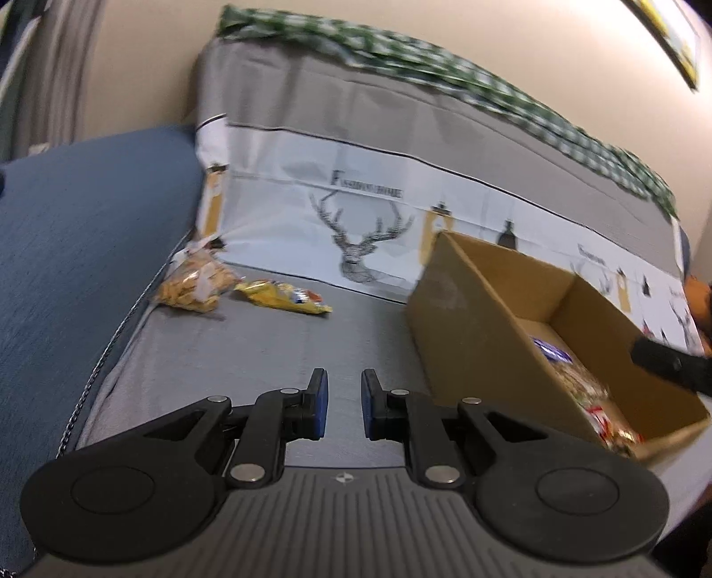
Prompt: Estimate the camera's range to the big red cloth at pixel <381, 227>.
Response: can't see any big red cloth

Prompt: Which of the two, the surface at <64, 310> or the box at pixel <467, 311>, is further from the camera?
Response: the box at pixel <467, 311>

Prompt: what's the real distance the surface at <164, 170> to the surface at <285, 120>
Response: 278mm

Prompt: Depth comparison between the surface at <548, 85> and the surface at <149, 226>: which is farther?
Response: the surface at <548, 85>

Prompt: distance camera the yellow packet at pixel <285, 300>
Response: 385mm

